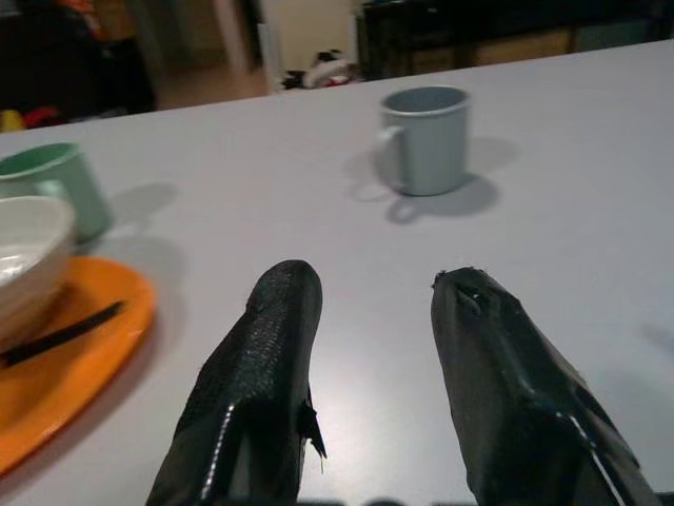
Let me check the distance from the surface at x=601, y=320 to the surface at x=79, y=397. 306 millimeters
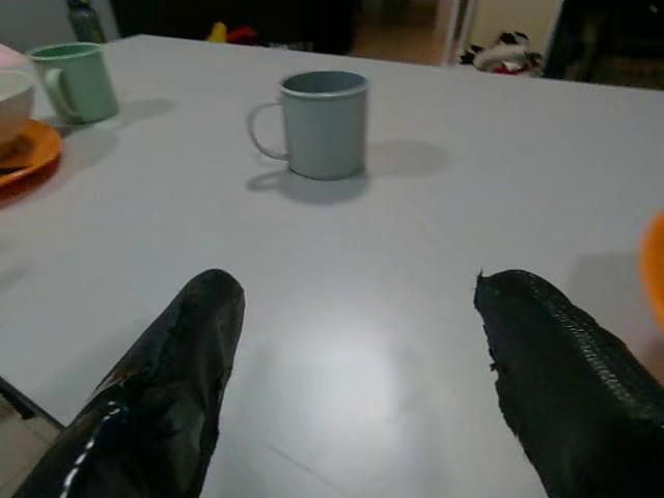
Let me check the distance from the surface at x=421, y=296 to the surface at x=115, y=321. 186 millimeters
